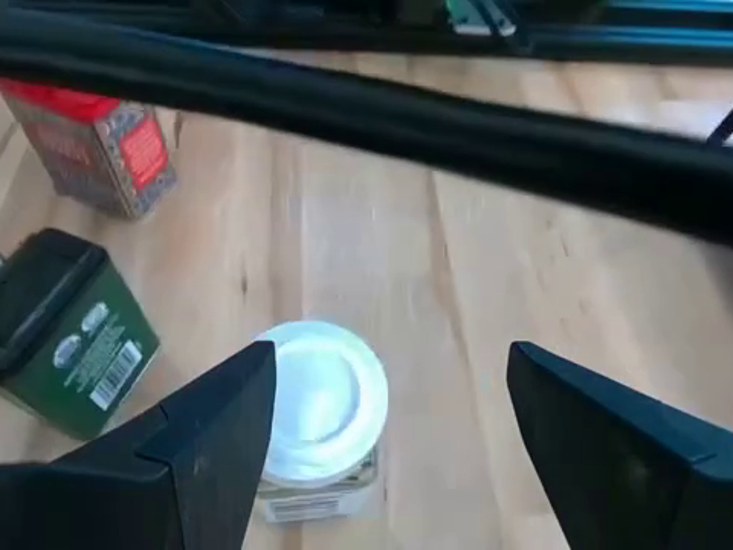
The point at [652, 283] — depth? approximately 30.4 centimetres
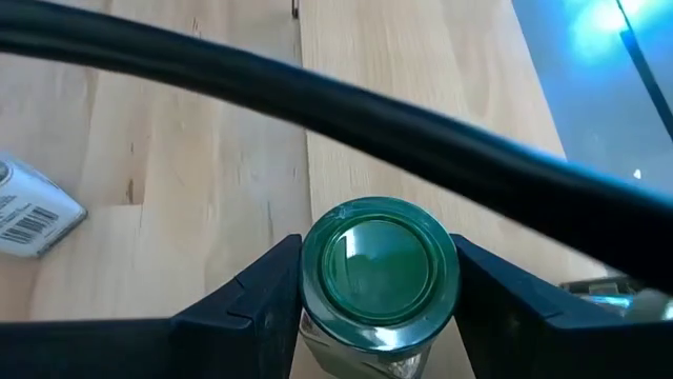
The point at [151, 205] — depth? approximately 24.4 centimetres
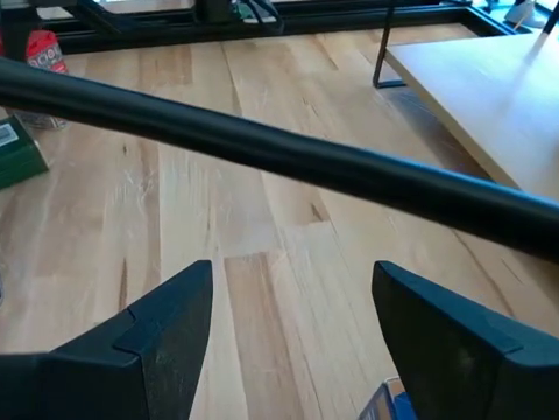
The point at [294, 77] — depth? approximately 45.2 centimetres
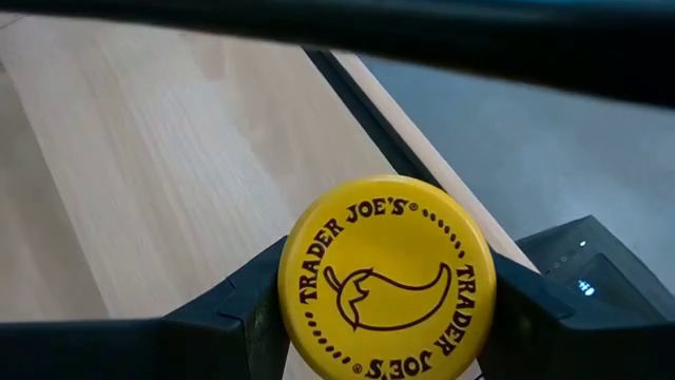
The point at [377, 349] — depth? approximately 7.0 centimetres
